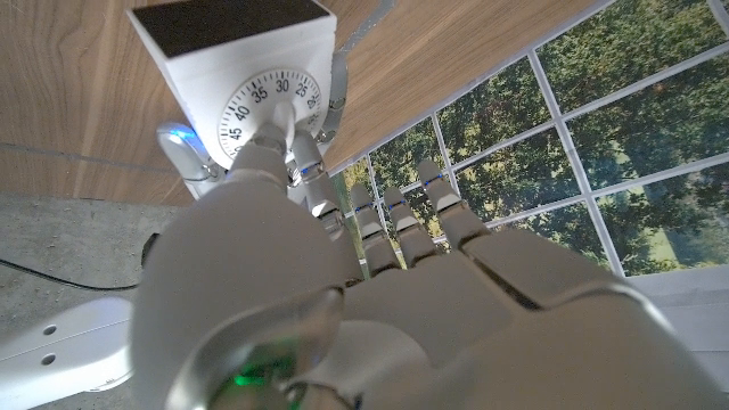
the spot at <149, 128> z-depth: 47.9 cm.
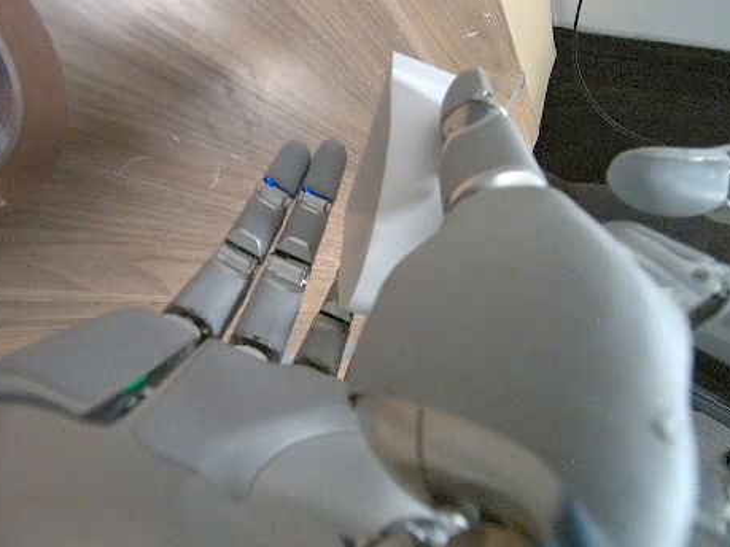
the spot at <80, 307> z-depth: 21.8 cm.
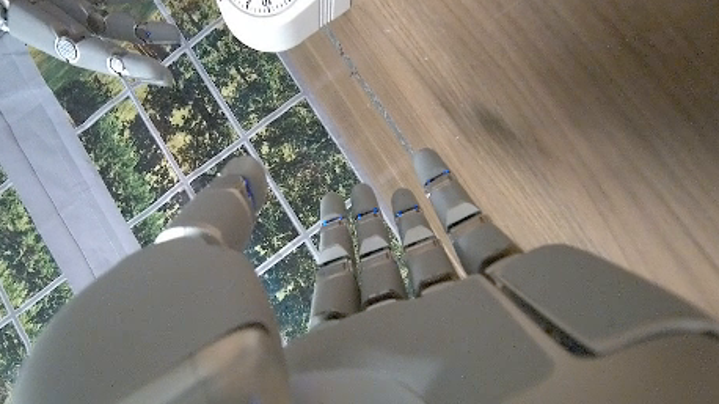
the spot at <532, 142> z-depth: 17.9 cm.
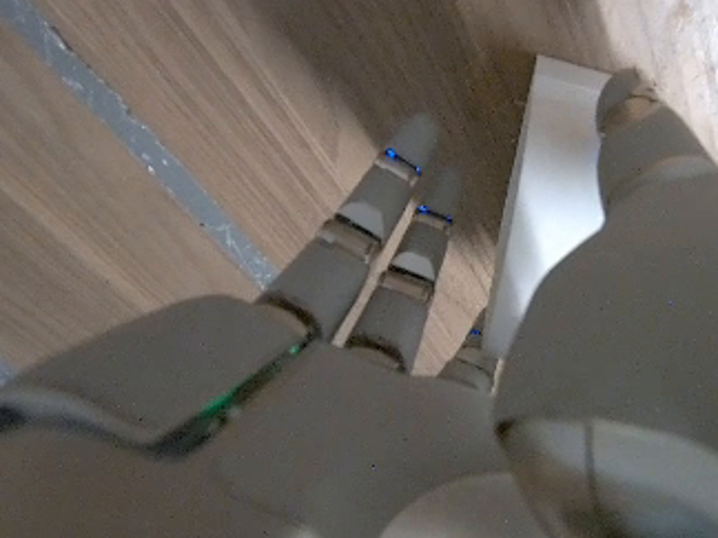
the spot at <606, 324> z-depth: 5.4 cm.
